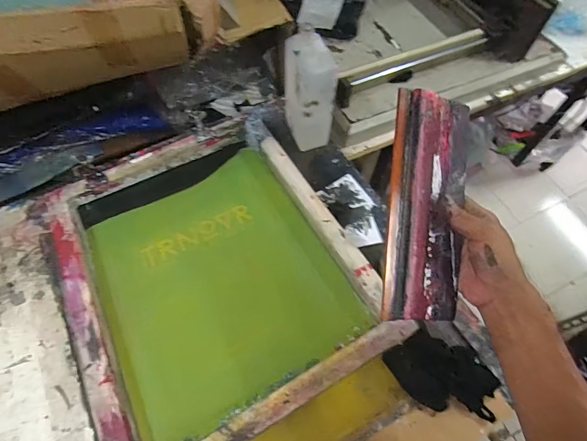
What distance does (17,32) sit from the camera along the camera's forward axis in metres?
0.48

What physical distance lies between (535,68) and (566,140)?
0.69 metres

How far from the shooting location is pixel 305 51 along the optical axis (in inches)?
22.15

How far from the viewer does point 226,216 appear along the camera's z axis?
2.081ft

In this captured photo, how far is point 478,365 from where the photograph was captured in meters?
0.52

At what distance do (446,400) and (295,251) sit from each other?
309mm

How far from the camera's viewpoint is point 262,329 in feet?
1.82

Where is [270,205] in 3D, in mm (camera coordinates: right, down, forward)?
(-40, -27, 636)

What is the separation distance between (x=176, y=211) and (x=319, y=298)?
29.5cm

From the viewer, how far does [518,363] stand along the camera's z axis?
0.35 m

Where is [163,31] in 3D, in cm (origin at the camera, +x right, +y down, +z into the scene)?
(-19.8, -28.7, 54.6)

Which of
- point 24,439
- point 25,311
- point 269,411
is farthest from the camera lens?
point 25,311

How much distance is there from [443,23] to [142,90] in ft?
2.70

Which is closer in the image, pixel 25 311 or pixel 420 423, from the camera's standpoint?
pixel 420 423

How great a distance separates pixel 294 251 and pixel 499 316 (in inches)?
12.52

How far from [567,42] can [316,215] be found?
3.057ft

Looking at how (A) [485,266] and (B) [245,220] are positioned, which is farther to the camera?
(B) [245,220]

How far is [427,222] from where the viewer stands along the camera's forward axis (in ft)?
1.23

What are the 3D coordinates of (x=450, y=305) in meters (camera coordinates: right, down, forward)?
(0.170, 0.092, 0.387)

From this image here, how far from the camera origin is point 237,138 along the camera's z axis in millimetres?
707

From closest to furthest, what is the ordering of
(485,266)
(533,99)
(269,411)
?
1. (485,266)
2. (269,411)
3. (533,99)

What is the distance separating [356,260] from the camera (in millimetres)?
539

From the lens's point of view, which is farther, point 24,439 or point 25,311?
point 25,311
